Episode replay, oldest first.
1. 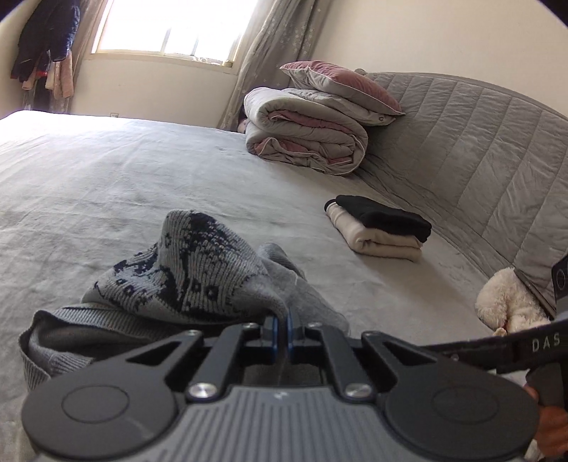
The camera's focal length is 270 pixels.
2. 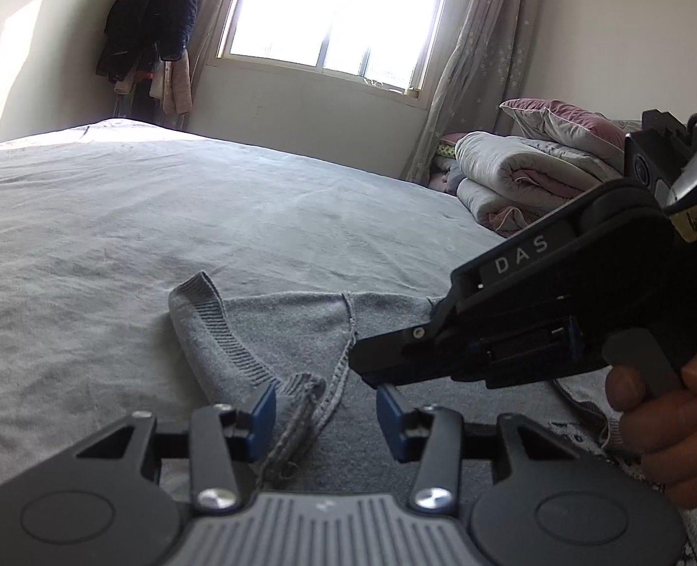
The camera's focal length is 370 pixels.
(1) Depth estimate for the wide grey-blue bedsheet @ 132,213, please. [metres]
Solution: ~0.383 m
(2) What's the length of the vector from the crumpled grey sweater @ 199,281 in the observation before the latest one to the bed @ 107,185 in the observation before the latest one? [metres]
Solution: ~0.423 m
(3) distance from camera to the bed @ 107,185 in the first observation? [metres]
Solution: ~0.423 m
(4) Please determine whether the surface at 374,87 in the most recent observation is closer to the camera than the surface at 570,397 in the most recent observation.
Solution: nope
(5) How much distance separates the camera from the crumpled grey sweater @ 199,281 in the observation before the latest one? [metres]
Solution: ~0.149 m
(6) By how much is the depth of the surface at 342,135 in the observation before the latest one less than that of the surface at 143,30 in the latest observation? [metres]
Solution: 0.519 m
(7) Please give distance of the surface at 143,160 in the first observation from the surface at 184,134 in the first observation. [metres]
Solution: ~0.453 m
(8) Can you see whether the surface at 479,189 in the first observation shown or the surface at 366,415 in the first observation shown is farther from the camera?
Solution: the surface at 479,189 in the first observation shown
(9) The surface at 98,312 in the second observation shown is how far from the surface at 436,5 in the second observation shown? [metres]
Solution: ~2.699 m
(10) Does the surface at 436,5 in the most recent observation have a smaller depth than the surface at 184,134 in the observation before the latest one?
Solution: nope
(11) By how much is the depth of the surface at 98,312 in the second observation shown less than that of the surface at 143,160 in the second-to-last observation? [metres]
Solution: 0.384 m
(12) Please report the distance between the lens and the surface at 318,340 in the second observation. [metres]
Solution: ~0.252 m
